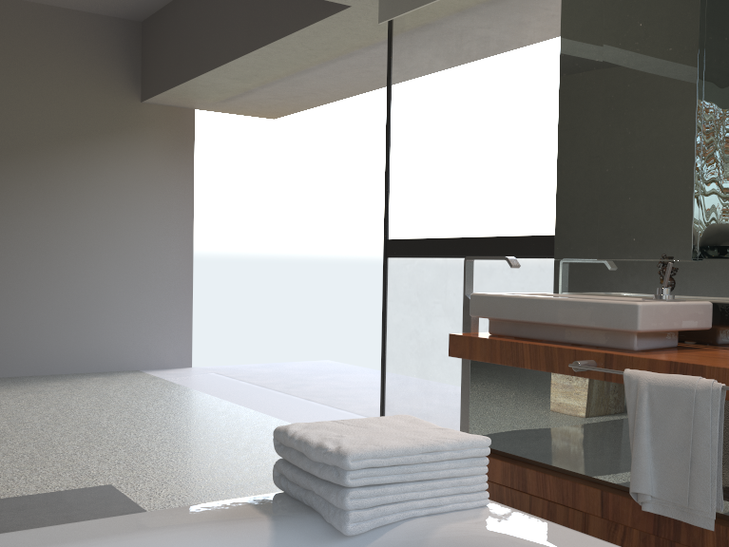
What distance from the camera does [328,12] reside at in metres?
4.69

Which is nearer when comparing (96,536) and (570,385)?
(96,536)

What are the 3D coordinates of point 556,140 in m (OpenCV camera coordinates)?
(1.31, -0.91, 5.75)

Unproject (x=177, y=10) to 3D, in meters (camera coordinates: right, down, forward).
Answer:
(-1.45, -2.04, 6.62)

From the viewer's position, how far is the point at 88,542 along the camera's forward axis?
4.29ft

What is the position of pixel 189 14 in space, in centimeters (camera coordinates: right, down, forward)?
(-131, -194, 640)

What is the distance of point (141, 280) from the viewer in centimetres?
735

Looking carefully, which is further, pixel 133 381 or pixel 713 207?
pixel 133 381

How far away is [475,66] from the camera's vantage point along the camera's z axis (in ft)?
20.8

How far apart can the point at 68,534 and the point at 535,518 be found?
0.79 metres

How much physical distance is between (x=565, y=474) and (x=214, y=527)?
4.92ft

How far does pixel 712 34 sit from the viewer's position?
8.93 ft

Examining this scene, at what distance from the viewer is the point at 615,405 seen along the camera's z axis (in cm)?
244

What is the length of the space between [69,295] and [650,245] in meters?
5.41

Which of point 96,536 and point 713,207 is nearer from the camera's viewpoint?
point 96,536

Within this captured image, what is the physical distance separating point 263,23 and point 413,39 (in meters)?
5.29

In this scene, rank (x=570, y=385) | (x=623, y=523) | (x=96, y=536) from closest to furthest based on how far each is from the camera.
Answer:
(x=96, y=536) → (x=623, y=523) → (x=570, y=385)

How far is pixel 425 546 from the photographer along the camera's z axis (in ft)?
4.56

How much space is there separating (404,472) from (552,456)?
1.33 metres

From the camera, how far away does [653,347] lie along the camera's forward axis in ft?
8.28

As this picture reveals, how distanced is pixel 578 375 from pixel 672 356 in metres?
0.28

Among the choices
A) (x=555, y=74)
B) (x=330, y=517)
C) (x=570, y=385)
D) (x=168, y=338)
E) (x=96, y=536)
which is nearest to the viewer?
(x=96, y=536)

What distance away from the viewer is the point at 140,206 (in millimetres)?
7336
